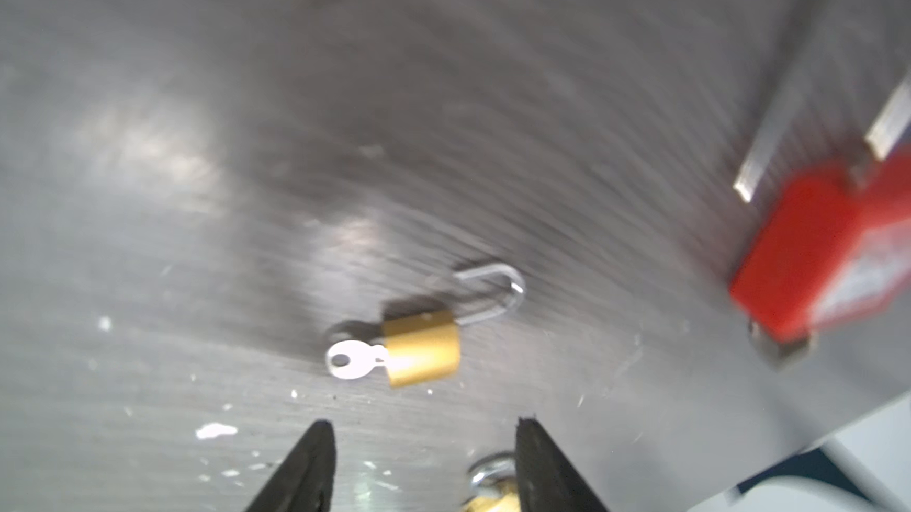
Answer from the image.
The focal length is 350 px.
What move in the plane at right angles to the fingers makes the tool tip face the small brass padlock at <417, 351> head-on?
Options: left by 0cm, up by 2cm | left by 0cm, down by 2cm
Answer: left by 0cm, up by 2cm
Report the distance the small brass padlock at <417, 351> lies ahead of the fingertips along the gripper's heading. A rough figure will do.
Answer: 1cm
